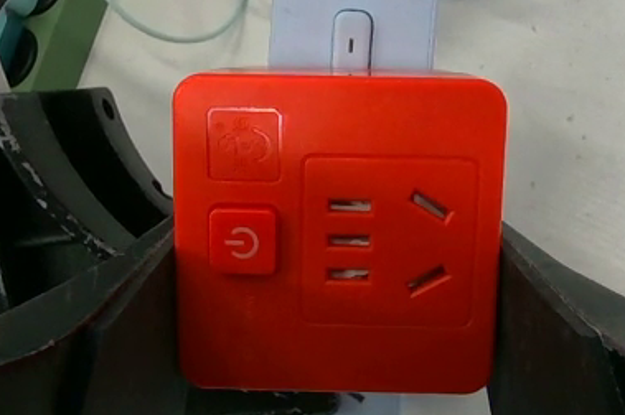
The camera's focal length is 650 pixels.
Q1. Now determine: the green power strip or the red cube socket, which is farther from the camera?
A1. The green power strip

Q2. Jaw opening for the red cube socket in meters?
A2. 0.057 m

